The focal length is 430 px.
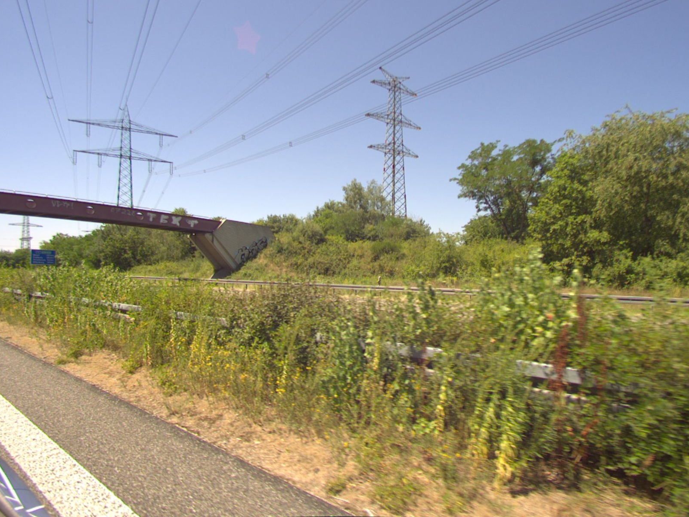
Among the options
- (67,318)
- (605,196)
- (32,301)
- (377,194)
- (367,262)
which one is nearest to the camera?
(67,318)

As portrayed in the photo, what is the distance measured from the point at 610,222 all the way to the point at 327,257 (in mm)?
24566

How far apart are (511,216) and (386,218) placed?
1945 centimetres

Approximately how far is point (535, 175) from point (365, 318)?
3597 cm

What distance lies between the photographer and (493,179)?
46.1 metres

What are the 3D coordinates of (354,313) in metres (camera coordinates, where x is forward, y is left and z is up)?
(16.04, -0.36, -1.98)

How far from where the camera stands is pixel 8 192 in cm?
3112

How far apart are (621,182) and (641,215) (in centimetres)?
216

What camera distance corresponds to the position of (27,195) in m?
31.8

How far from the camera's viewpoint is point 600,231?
25895mm

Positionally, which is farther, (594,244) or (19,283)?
(594,244)

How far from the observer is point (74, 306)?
29.2 ft

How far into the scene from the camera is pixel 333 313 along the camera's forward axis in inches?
621

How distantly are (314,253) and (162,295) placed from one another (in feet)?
129

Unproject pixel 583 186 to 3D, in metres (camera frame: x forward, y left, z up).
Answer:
(26.72, -14.79, 4.33)

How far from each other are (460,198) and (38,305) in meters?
39.9

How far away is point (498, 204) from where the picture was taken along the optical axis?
143 ft

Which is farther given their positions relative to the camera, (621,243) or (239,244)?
(239,244)

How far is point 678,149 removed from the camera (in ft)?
77.3

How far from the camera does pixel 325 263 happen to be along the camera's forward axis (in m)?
40.5

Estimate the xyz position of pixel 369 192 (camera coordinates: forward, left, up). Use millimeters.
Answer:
(74323, -4398, 11060)

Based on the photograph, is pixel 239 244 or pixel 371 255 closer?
pixel 371 255

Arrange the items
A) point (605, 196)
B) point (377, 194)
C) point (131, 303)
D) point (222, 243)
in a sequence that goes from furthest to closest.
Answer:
point (377, 194)
point (222, 243)
point (605, 196)
point (131, 303)
